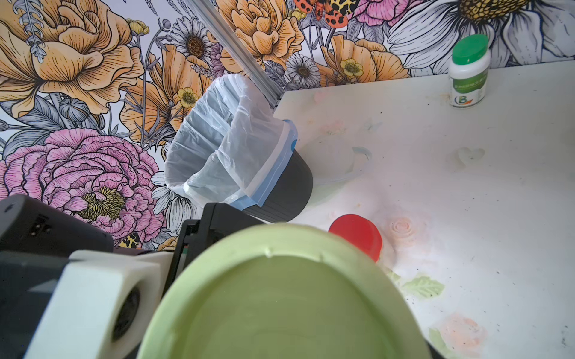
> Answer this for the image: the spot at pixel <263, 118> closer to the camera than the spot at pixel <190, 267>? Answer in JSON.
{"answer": false}
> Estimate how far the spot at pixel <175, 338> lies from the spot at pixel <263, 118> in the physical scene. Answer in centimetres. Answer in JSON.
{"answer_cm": 31.1}
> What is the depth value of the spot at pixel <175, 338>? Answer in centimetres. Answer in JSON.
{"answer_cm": 6.0}
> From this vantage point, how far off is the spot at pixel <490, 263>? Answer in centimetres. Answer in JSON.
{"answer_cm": 27.8}
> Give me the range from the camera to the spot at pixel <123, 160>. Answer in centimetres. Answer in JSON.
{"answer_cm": 55.4}
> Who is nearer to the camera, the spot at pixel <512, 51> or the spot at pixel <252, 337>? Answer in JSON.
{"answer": "spot at pixel <252, 337>"}
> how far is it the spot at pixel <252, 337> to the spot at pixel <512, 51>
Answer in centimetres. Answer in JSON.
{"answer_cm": 56.0}
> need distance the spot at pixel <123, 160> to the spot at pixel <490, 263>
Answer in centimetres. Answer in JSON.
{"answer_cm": 79.6}
